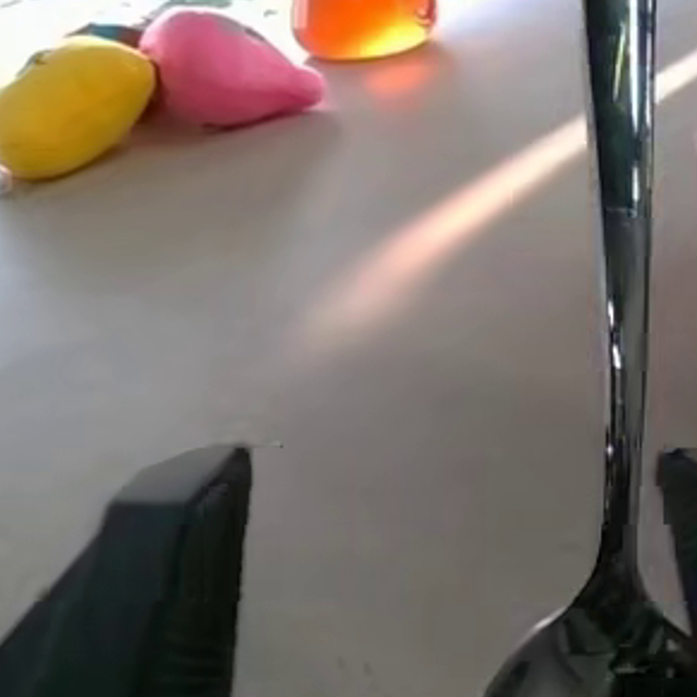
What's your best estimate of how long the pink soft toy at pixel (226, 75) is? Approx. 8.0 cm
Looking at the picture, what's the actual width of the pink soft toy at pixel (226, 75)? Approx. 5.4 cm
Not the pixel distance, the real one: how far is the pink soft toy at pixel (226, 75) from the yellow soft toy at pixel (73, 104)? Approx. 7.9 cm
